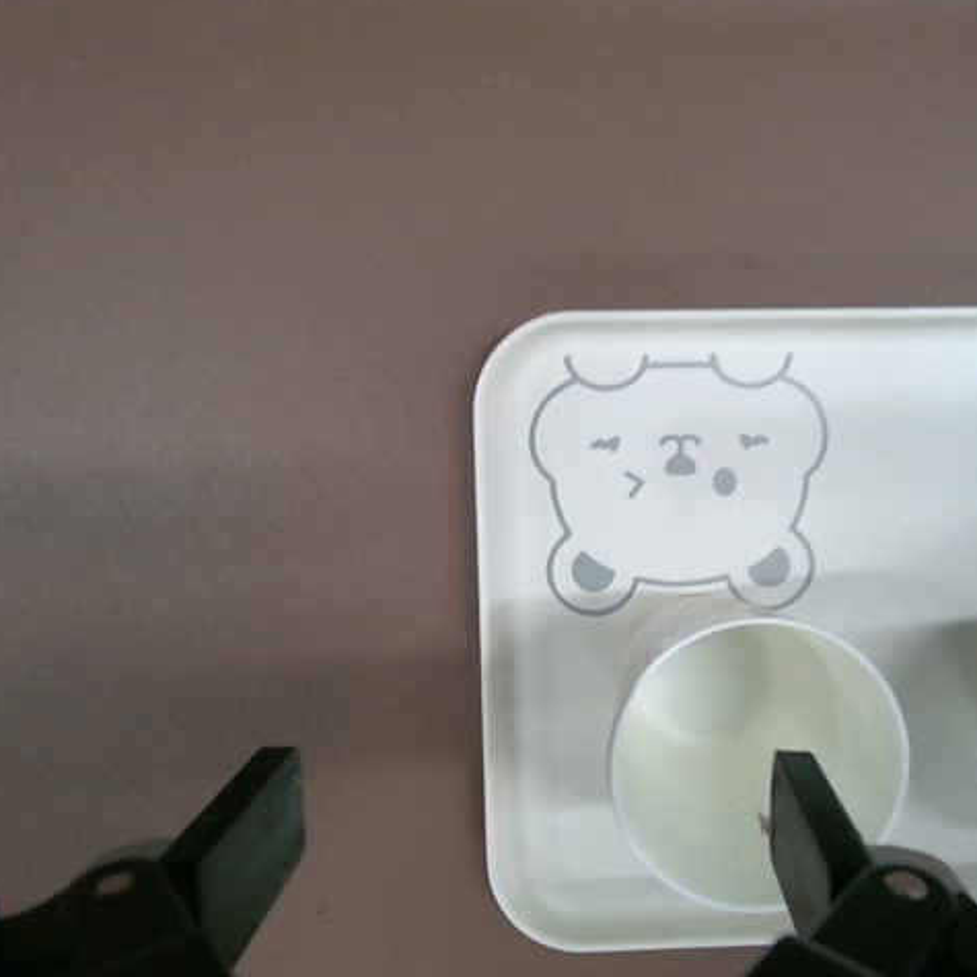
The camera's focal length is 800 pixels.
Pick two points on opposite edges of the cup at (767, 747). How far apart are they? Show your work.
True span ≈ 7.8 cm
Opposite edges: (634, 846), (874, 669)
Apparent span = √((874 − 634)² + (846 − 669)²) = 298 px
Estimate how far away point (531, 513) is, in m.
0.277
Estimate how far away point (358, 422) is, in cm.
27.6
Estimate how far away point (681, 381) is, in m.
0.275
